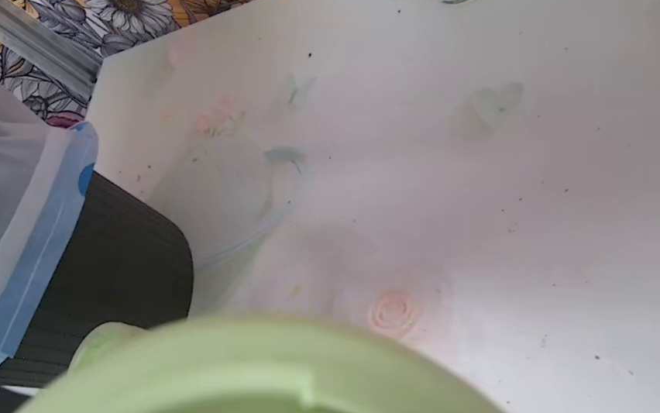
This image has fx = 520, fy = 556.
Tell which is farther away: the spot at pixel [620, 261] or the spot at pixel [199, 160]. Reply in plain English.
The spot at pixel [199, 160] is further.
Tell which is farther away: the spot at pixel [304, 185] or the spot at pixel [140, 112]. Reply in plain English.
The spot at pixel [140, 112] is further.
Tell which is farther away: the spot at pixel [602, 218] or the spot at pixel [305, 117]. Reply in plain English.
The spot at pixel [305, 117] is further.
